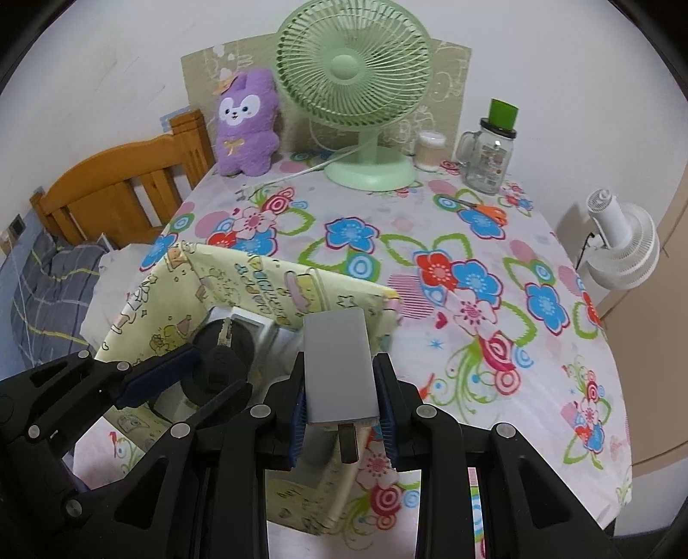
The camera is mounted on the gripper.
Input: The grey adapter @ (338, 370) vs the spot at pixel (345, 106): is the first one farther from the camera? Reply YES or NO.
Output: NO
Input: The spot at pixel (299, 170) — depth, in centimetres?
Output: Roughly 46.1 cm
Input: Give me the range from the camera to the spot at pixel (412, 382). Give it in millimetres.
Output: Roughly 225 mm
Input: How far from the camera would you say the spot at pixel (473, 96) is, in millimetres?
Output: Roughly 385 mm
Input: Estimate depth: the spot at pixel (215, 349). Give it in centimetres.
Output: Roughly 13.6 cm
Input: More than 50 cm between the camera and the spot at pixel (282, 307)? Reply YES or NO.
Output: NO
